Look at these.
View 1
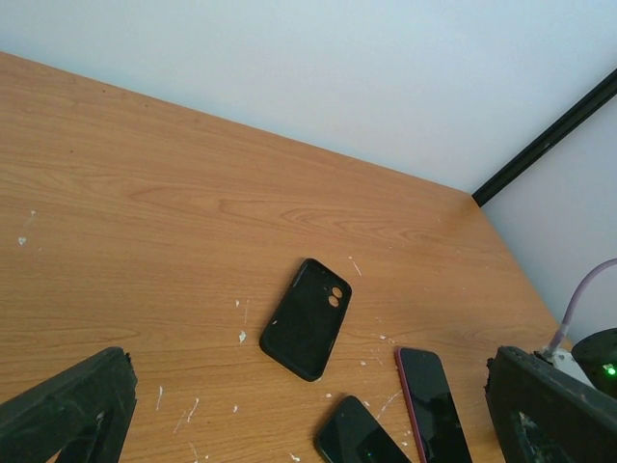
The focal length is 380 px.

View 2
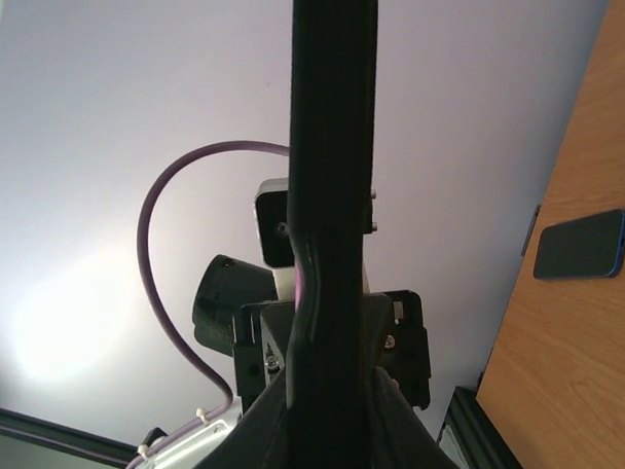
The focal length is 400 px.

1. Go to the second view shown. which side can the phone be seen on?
Right.
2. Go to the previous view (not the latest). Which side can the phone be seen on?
Right.
